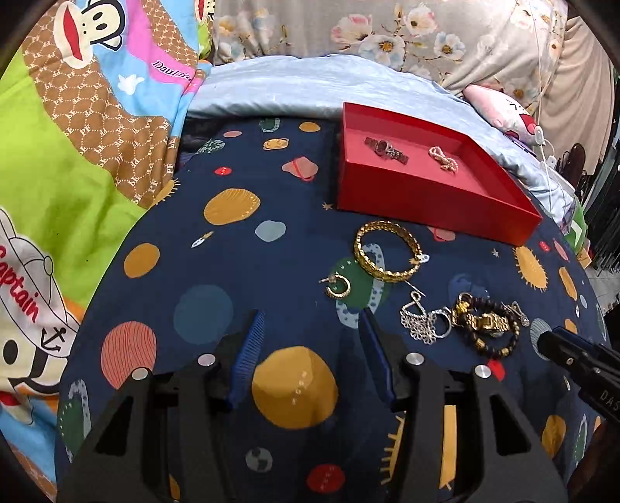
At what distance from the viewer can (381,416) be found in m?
0.104

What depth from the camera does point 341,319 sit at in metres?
0.144

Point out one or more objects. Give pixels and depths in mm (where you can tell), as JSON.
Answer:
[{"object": "pearl bracelet", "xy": [444, 158]}, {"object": "dark watch", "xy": [386, 150], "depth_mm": 293}, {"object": "gold chain bangle", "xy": [388, 252]}, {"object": "pale blue quilt", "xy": [310, 85], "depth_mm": 449}, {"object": "dark bead bracelet", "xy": [484, 325]}, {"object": "red tray", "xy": [434, 201], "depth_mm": 187}]

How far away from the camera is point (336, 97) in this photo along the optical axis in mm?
396

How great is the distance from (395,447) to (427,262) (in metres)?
0.144

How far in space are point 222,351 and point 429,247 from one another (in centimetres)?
18.3

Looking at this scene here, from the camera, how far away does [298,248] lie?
17.9 centimetres

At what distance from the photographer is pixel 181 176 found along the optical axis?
0.239m

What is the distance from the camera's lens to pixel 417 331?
0.141 meters

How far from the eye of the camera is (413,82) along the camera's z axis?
2.574ft

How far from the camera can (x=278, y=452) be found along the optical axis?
88 millimetres

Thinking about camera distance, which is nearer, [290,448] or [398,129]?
[290,448]

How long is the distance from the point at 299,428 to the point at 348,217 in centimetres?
16.8

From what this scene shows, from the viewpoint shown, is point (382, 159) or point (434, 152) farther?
point (434, 152)

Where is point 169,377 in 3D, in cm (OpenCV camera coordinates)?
(-5.2, 4.7, 6.8)

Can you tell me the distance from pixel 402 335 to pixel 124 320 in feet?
0.613

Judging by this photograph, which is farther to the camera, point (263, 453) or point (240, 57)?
point (240, 57)

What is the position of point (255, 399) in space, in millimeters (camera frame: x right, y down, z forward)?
(-29, 78, 107)
